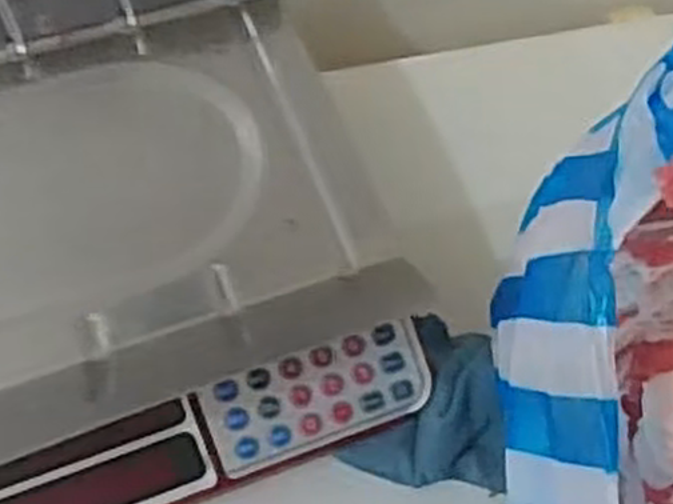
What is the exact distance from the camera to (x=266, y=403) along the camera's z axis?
0.637m

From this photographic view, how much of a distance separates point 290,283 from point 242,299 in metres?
0.028

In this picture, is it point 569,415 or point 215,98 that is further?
point 215,98

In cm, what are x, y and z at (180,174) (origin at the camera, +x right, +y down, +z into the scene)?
(-9.2, -4.8, 68.0)

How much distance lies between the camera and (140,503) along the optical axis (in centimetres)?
64.1

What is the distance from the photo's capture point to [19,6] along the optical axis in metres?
0.738

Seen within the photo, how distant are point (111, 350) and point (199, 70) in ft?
0.693

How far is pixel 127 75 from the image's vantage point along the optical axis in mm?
730

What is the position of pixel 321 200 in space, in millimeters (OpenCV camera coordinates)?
(-7, -31, 652)

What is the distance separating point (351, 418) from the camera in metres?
0.643

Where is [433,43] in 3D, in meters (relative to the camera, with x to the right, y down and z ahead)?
(0.085, -0.180, 0.908)

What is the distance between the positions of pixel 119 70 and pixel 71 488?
0.896 feet

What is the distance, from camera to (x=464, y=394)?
645 millimetres

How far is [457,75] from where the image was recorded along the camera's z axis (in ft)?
2.781

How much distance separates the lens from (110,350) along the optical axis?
0.608 meters

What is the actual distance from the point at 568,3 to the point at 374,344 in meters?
0.409

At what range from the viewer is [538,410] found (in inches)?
19.41

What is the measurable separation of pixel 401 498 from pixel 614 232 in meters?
0.271

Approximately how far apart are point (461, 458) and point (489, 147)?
275 mm
